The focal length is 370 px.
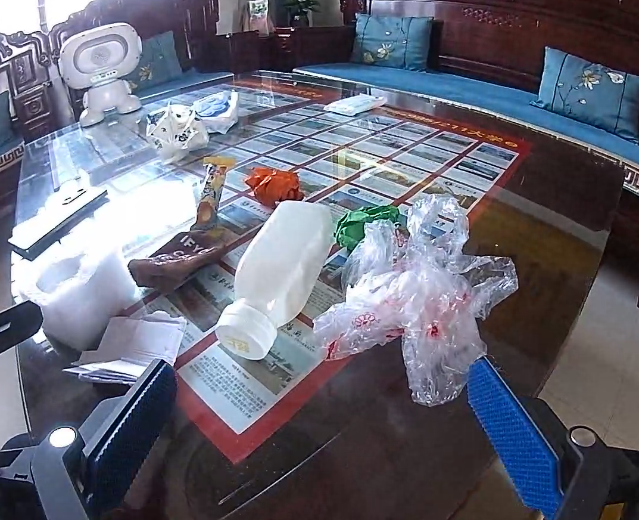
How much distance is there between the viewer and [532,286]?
0.302m

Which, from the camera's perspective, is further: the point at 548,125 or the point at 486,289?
the point at 548,125

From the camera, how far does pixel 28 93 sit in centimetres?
110.6

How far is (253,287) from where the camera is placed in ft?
0.814

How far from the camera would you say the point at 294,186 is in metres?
0.410

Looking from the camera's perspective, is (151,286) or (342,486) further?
(151,286)

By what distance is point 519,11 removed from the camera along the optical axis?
3.996 ft

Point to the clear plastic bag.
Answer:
(417,300)

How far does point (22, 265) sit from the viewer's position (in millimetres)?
352

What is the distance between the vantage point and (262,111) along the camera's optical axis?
784 millimetres

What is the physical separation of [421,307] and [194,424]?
163 millimetres

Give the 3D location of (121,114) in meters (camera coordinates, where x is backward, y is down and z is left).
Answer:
(-0.948, -0.449, 0.611)

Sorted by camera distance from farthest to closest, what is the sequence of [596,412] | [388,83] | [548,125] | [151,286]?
[388,83] > [548,125] > [596,412] > [151,286]

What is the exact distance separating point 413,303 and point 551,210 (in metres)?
0.331

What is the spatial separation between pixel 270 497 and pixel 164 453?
0.073 m

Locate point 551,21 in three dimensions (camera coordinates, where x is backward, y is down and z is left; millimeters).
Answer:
(-1127, -1065, -1037)

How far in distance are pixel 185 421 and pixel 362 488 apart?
0.393ft

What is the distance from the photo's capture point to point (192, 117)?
59.1cm
